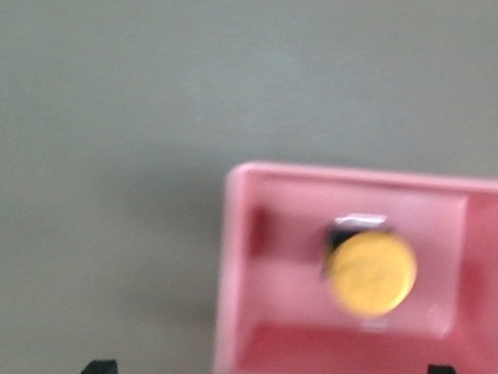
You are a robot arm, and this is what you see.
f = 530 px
gripper opening for the yellow button - 4.1 centimetres
nearer of the yellow button and the pink bin - The yellow button
the pink bin at x=283, y=362–the yellow button at x=372, y=275 distance - 7.7 centimetres
